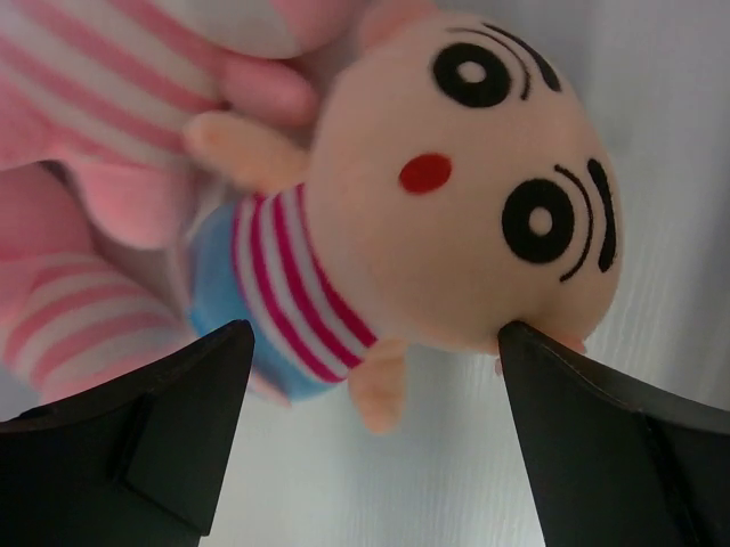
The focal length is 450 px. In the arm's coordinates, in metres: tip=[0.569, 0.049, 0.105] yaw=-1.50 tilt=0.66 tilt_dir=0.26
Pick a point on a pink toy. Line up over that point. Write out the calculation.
Pink toy: at (105, 79)
Spot straight below the gripper: (373, 331)
Error right in the picture: about -0.093 m
Error up in the picture: about 0.085 m
Picture right, in the arm's axes = (cos(yaw), sin(yaw)) = (cos(-1.50), sin(-1.50)) = (0.071, -0.997)
Picture up, in the arm's axes = (-sin(yaw), cos(yaw)) = (0.997, 0.071)
Move = error right * picture right + error up * picture up = -0.093 * (0.071, -0.997) + 0.085 * (0.997, 0.071) = (0.078, 0.099) m
New position = tip + move = (0.569, 0.049) + (0.078, 0.099) = (0.647, 0.148) m
Length of the move = sqrt(0.078^2 + 0.099^2) = 0.126 m
Lined up before the move (within 0.02 m)? 0.126 >= 0.02, so no
